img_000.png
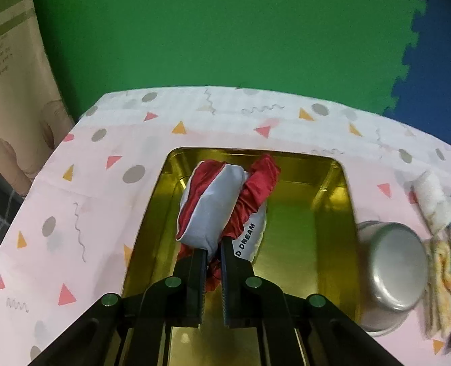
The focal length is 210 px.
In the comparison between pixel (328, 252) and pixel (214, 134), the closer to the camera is pixel (328, 252).
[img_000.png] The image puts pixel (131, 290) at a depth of 5.2 inches.
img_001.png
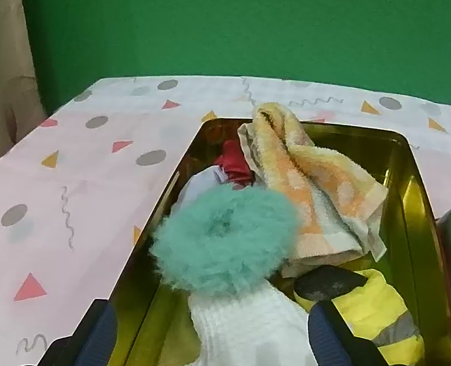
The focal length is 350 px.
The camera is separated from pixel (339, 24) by 16.3 inches.
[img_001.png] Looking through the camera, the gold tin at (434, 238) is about 7.0 inches away.
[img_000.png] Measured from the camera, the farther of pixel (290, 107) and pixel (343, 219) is pixel (290, 107).
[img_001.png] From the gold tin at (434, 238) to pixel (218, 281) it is 5.1 inches.
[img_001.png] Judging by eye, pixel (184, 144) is 14.3 inches from the camera.
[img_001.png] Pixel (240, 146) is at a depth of 10.8 inches.
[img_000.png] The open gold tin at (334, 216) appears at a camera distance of 7.3 inches.
